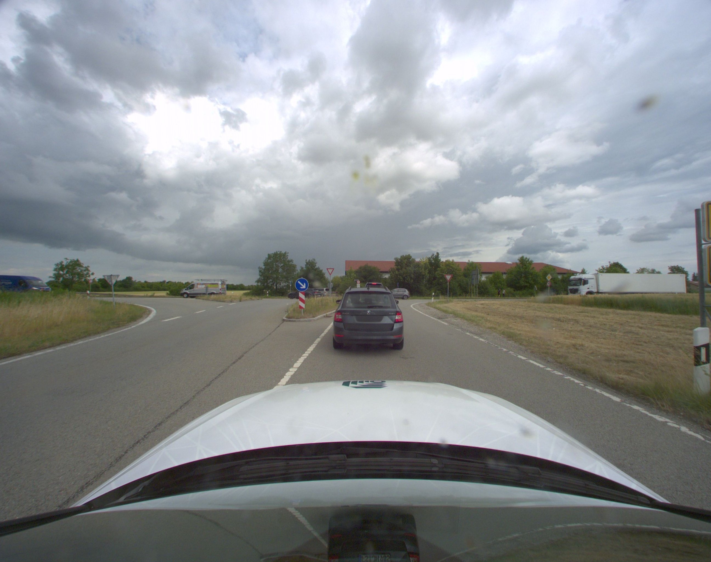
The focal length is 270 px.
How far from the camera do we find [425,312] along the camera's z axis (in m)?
16.8

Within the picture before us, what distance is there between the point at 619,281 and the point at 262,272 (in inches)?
2296

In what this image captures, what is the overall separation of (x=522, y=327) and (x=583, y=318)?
5.61 metres

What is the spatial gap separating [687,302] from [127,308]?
33.9 m

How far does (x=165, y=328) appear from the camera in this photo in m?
9.78

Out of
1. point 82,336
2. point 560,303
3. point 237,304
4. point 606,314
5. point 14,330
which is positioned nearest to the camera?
point 82,336

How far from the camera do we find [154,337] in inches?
320

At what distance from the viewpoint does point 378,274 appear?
57.5 metres

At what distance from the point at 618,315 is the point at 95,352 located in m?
22.6

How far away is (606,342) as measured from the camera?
789cm

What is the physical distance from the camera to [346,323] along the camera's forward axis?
563 centimetres

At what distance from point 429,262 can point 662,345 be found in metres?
53.2

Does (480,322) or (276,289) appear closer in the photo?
(480,322)

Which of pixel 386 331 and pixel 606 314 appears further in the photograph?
pixel 606 314

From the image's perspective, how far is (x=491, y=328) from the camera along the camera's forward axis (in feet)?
31.7

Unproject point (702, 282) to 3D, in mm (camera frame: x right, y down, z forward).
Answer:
(5154, 51, 4005)

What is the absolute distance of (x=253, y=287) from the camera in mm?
48566

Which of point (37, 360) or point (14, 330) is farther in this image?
point (14, 330)

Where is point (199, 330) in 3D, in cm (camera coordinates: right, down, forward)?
(-548, 171, 906)

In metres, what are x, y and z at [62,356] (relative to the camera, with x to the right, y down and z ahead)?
(-6.71, 1.71, 5.99)

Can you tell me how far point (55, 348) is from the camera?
6767 mm

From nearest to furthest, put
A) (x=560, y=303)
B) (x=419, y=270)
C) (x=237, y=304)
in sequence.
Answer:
(x=237, y=304) < (x=560, y=303) < (x=419, y=270)

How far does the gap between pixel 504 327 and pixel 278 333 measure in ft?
27.9
